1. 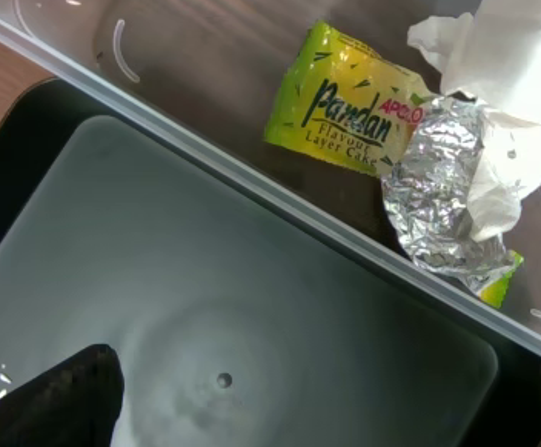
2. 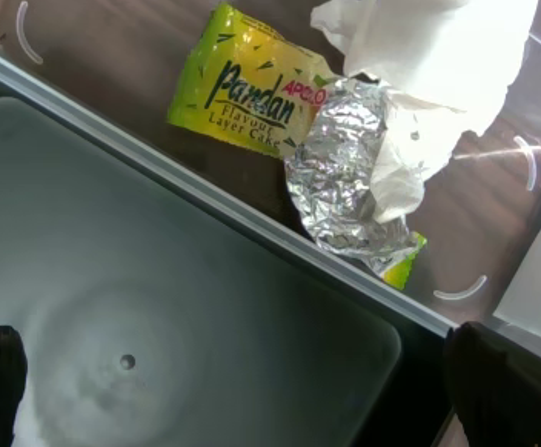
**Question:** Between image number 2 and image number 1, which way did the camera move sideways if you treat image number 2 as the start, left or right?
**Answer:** left

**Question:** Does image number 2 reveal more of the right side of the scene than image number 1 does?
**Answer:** yes

